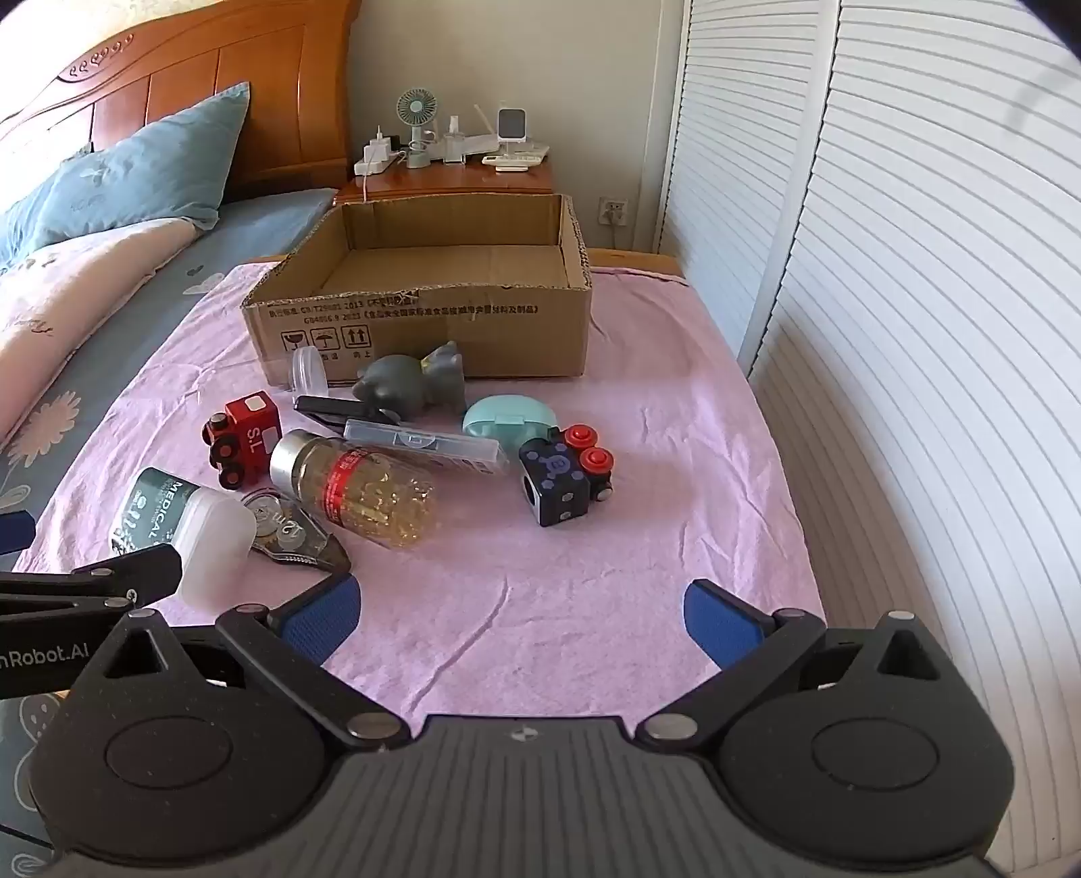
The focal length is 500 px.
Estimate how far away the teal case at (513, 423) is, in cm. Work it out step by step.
Real size ≈ 4.8 cm
Edge pixels: (474, 402), (539, 437)
Apparent size = √((539 - 474)² + (437 - 402)²) = 74 px
Depth = focal length × real size / apparent size = 500 × 4.8 / 74 = 32.4 cm
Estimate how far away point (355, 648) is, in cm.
22.4
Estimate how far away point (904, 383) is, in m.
0.377
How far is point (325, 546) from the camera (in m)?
0.254
